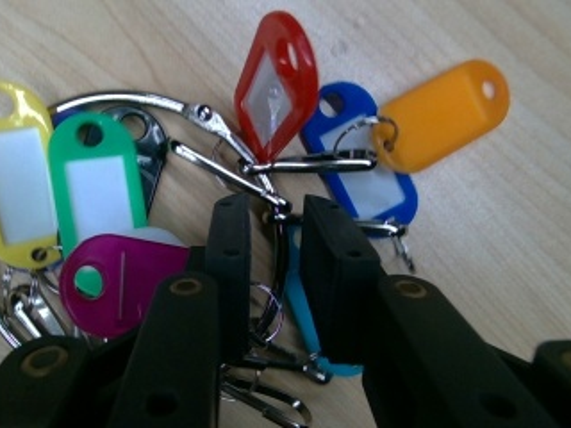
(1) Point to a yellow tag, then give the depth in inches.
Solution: x=8, y=175, 3.8 in
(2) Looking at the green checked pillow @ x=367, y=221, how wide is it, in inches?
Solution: I can't tell, because I don't see any green checked pillow.
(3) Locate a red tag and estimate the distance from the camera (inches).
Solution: x=277, y=84, 3.1 in
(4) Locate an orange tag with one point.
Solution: x=441, y=111
